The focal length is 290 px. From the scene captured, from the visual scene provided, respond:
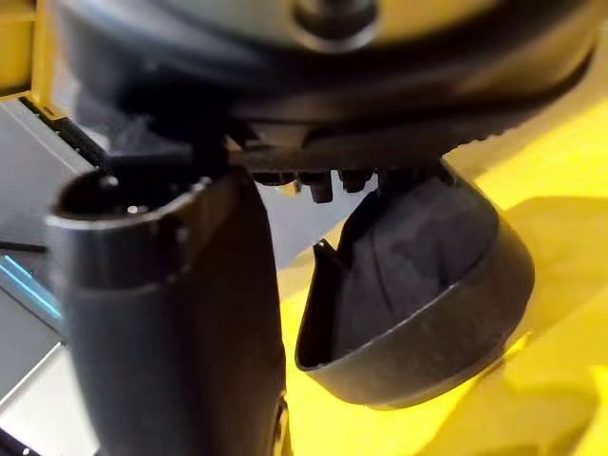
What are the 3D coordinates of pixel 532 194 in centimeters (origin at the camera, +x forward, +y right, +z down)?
(18.8, 14.4, -2.6)

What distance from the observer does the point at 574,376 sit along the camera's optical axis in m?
0.098

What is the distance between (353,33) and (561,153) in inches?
9.06

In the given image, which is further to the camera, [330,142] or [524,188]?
[524,188]

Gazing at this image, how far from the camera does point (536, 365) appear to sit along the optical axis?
0.361 ft

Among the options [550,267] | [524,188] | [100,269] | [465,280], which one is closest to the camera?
[100,269]

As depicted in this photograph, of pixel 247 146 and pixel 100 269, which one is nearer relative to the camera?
pixel 100 269

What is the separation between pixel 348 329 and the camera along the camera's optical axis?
17.3 cm

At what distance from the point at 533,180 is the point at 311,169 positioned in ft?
0.638

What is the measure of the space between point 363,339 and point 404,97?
139mm

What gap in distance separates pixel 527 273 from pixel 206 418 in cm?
13.8

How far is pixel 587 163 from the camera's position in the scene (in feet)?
0.568

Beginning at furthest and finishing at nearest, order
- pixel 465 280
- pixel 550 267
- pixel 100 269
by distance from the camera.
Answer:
1. pixel 550 267
2. pixel 465 280
3. pixel 100 269

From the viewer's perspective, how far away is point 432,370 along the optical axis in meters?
0.121

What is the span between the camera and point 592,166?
6.65 inches

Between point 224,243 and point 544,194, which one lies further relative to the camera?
point 544,194

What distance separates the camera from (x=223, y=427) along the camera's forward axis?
0.052 m

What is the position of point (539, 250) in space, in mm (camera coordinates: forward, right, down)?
(150, 118, 8)

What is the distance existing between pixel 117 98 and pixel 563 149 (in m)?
0.263

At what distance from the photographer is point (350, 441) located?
0.147 m

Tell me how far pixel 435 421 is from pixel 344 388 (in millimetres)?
42

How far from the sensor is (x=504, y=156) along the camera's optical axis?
0.841 feet

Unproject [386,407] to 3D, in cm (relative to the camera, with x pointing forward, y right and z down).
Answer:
(13.8, 3.6, 8.2)
